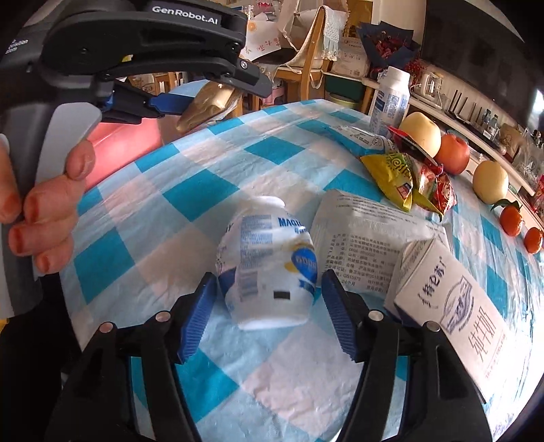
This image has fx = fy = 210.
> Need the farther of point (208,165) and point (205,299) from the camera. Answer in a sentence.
Out of point (208,165) and point (205,299), the one further from the camera is point (208,165).
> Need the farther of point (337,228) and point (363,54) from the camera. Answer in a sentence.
Out of point (337,228) and point (363,54), the one further from the camera is point (363,54).
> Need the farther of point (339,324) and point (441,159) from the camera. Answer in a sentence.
Out of point (339,324) and point (441,159), the one further from the camera is point (441,159).
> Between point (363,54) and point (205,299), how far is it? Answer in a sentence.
Going straight from point (205,299) to point (363,54) covers 162.8 centimeters.
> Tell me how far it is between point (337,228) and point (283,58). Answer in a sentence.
A straight line from point (337,228) to point (283,58) would be 146.4 centimeters long.
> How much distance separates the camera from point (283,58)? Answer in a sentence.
Relative to the camera, point (283,58) sits at a depth of 109.6 centimeters.
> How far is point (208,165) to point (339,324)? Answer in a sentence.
Measured in 3D, the distance from point (208,165) to point (339,324) is 20.1 centimeters.
